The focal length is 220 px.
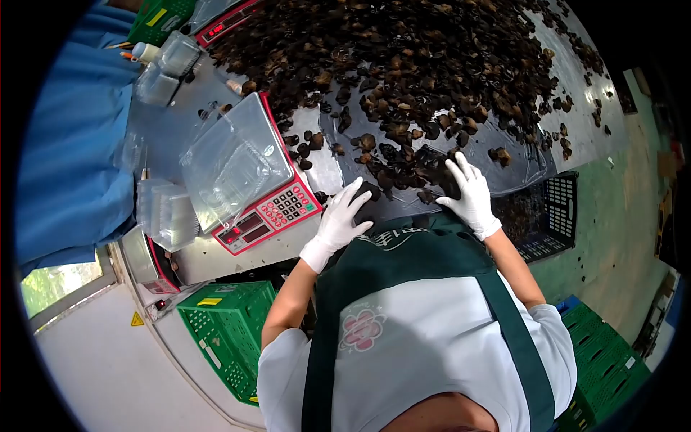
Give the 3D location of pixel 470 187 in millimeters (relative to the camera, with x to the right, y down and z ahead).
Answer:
(219, -63, 369)

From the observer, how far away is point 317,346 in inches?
8.55

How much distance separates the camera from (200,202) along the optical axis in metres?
0.439

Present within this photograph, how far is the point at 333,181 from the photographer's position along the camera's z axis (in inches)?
19.81

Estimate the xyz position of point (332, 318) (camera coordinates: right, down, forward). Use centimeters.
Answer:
(-2.3, 11.1, 23.6)

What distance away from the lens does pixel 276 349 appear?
267 millimetres

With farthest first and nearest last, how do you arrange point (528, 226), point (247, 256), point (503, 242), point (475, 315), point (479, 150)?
point (528, 226) → point (247, 256) → point (479, 150) → point (503, 242) → point (475, 315)

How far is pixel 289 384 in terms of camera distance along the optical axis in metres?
0.188

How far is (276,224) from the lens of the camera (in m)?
0.495

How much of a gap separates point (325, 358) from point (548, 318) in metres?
0.290

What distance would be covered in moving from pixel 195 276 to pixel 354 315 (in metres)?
0.709

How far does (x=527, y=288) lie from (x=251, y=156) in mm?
609

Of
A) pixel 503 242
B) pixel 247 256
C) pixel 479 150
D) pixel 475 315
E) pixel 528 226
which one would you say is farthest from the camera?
pixel 528 226

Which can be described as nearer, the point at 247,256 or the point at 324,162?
the point at 324,162

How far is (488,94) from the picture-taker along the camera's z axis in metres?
0.398

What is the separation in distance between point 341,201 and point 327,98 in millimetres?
257

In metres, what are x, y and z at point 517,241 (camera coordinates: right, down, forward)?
(0.851, 0.104, 0.915)

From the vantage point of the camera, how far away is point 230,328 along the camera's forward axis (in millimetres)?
834

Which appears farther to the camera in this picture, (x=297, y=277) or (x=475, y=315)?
(x=297, y=277)

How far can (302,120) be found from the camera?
0.484m

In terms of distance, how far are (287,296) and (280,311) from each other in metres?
0.035

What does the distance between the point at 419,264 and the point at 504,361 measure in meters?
0.150
